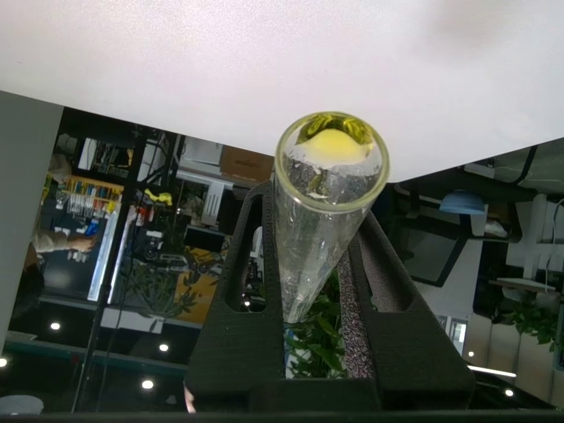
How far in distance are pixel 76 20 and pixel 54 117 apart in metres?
0.712

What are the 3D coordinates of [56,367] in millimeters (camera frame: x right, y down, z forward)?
(-2692, 1863, 4432)

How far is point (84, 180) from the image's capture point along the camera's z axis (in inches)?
80.43

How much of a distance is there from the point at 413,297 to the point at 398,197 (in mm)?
2030

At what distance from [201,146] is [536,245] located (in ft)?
9.085

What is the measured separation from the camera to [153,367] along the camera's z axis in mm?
3925

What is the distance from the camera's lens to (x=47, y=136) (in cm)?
81.6

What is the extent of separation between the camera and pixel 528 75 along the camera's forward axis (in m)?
0.193

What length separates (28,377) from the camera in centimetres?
429.1

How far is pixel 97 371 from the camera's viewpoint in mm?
3860

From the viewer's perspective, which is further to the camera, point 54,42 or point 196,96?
point 196,96

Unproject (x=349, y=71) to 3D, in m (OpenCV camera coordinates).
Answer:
(0.041, -0.084, 0.229)

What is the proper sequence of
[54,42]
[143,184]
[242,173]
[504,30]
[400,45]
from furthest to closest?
[242,173], [143,184], [54,42], [400,45], [504,30]

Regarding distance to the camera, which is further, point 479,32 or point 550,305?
point 550,305

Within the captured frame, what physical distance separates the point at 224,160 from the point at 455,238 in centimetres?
149.2

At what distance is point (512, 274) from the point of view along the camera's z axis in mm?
3172

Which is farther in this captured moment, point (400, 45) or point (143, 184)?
point (143, 184)

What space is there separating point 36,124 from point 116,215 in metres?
1.536

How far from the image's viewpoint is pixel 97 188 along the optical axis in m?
2.095

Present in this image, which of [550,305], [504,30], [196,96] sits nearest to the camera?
[504,30]

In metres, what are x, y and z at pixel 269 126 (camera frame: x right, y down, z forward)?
(-0.012, -0.083, 0.369)

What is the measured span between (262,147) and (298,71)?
0.220 meters

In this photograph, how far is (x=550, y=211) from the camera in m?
3.076
